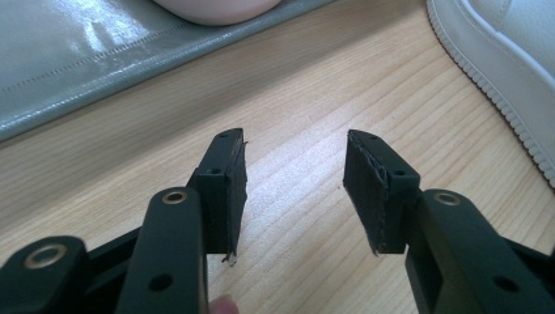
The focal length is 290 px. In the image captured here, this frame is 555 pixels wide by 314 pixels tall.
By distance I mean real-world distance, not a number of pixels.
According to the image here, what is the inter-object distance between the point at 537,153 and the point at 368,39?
130mm

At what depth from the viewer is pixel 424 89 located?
7.56 inches

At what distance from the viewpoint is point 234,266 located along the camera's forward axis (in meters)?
0.124

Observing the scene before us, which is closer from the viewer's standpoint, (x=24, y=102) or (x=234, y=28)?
(x=24, y=102)

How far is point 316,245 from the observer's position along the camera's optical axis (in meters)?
0.132

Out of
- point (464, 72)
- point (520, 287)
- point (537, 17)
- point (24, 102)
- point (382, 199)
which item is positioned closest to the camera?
point (520, 287)

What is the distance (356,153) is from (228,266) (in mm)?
73

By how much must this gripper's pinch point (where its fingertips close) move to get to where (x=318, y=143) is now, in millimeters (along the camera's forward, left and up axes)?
(52, -18, 3)

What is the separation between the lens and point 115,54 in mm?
166

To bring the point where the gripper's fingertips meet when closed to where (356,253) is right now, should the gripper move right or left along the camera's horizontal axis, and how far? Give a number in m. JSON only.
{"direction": "right", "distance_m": 0.032}

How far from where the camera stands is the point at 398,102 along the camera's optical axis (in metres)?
0.183

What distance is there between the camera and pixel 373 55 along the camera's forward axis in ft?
0.661

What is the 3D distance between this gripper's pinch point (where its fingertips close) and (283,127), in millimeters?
55

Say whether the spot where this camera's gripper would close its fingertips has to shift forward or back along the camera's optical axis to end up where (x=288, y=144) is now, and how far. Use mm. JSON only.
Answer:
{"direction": "forward", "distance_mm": 49}

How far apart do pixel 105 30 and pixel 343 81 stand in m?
0.153

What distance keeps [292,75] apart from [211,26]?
62 mm

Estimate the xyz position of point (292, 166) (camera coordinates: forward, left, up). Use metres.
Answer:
(0.151, -0.008, -0.005)

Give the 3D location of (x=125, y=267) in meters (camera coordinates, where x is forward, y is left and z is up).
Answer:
(0.064, 0.035, -0.025)

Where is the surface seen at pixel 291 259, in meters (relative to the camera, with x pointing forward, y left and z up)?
(0.128, -0.006, -0.046)

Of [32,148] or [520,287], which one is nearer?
[520,287]

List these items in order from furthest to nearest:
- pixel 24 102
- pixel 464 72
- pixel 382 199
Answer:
pixel 464 72, pixel 24 102, pixel 382 199

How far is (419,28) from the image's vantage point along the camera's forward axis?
224 millimetres

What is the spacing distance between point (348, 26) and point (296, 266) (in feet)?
0.579

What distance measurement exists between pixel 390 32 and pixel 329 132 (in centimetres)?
11.3

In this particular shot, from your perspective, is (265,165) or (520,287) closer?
(520,287)

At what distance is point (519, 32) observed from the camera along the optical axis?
0.556ft

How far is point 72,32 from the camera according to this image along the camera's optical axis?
170 mm
